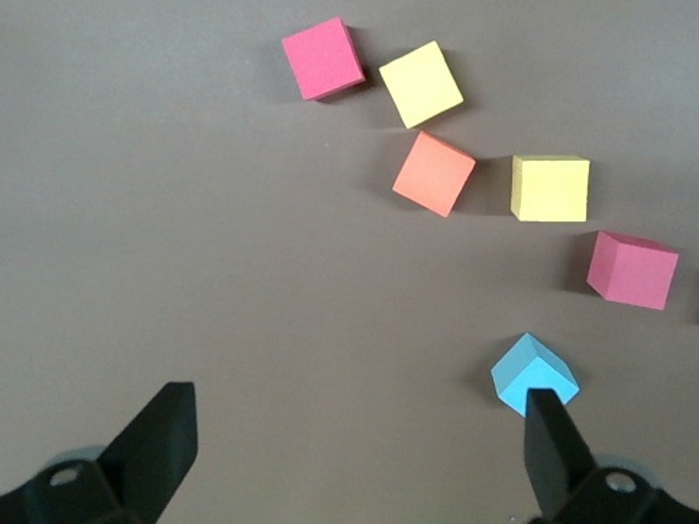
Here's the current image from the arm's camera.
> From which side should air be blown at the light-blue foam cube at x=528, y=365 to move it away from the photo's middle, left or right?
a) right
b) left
b) left
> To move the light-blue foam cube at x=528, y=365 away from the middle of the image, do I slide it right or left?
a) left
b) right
b) right
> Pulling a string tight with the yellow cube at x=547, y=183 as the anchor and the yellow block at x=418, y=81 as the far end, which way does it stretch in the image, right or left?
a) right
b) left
b) left
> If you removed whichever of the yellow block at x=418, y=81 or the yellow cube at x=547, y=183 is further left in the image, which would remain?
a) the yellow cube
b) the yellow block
a) the yellow cube
